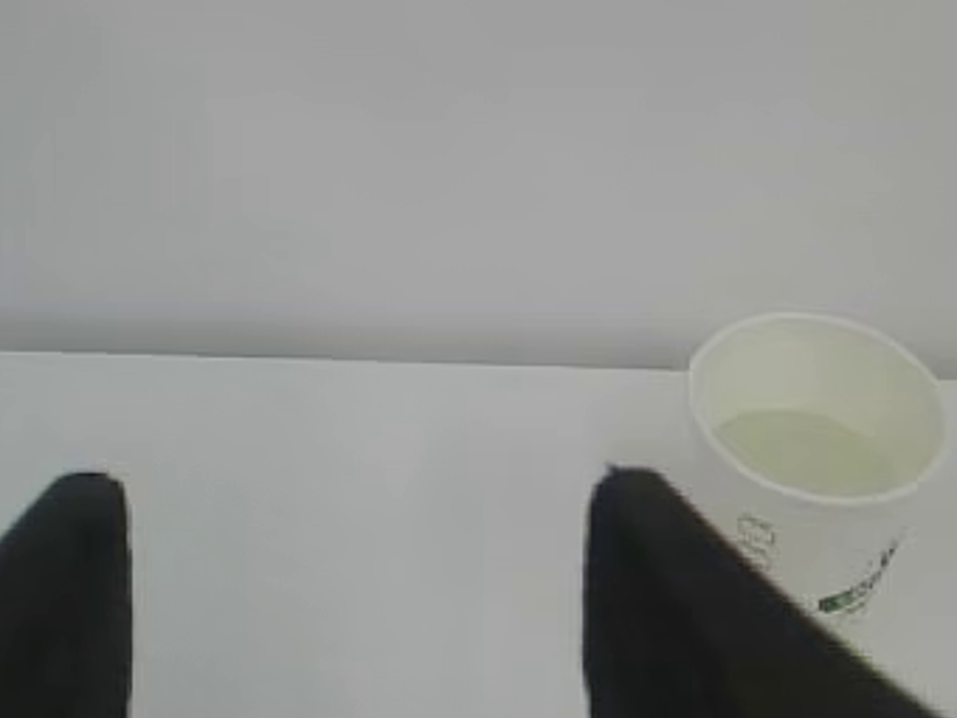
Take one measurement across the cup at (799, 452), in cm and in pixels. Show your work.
True span ≈ 8.1 cm
Edges: (691, 398), (910, 508)
Span in pixels = √((910 - 691)² + (508 - 398)²) = 245 px
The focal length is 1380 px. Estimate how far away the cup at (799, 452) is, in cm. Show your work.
Distance from the camera = focal length · true span / span in pixels = 1380 · 8.1 / 245 = 45.6 cm
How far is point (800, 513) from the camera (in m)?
0.411
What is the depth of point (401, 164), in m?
0.591
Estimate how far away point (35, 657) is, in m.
0.090
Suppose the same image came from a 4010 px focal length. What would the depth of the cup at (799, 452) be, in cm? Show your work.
Distance from the camera = focal length · true span / span in pixels = 4010 · 8.1 / 245 = 132.6 cm
